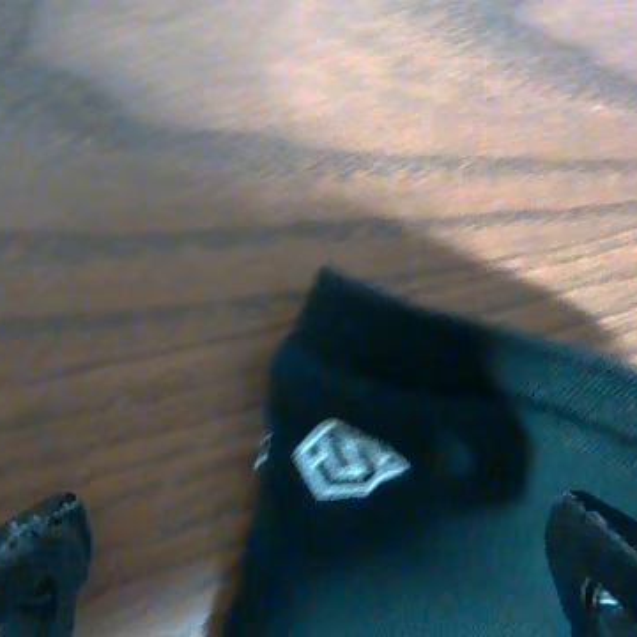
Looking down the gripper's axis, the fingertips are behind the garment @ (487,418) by 1.1 in.
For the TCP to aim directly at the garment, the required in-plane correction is 1.4 in to the right and 0.0 in up.
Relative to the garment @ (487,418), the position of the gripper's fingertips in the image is lower.
